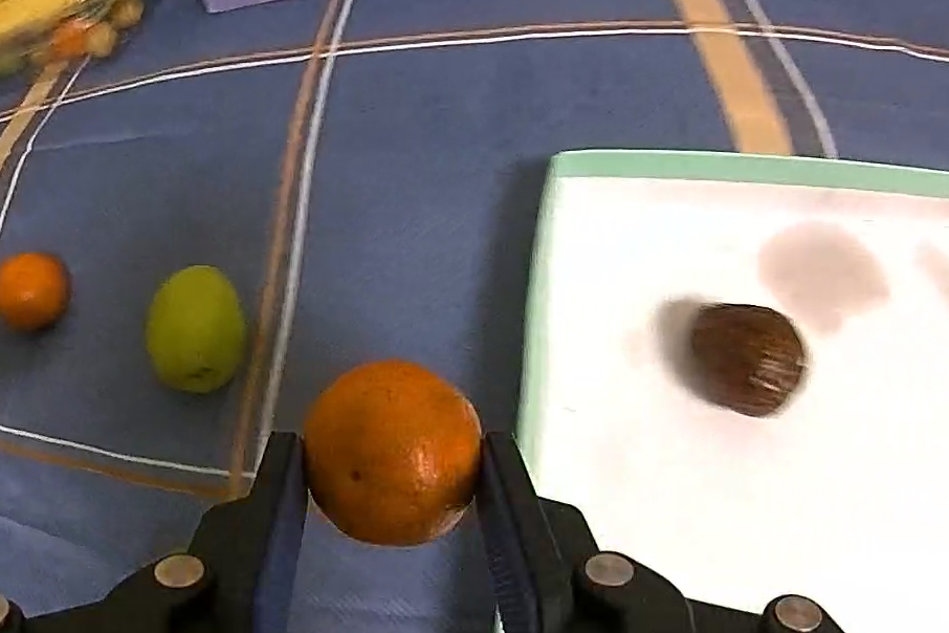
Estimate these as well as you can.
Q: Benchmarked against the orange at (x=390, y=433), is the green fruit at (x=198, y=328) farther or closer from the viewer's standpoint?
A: farther
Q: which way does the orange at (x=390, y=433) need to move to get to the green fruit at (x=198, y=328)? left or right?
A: left
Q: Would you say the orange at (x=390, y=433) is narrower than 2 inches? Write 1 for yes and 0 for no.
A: 1
